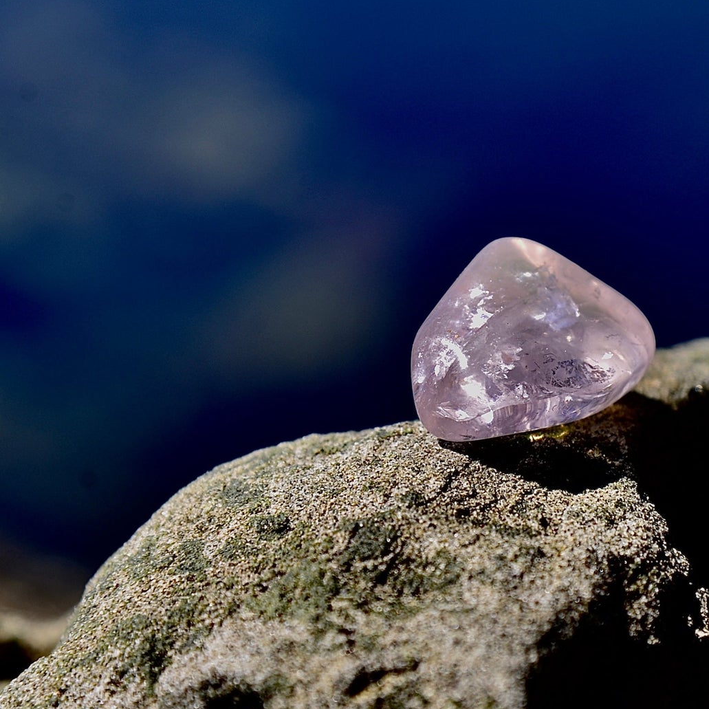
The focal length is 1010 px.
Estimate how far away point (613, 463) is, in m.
0.10
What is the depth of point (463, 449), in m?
0.10
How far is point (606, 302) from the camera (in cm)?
10.1
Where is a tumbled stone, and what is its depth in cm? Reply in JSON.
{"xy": [525, 346], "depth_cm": 9.6}
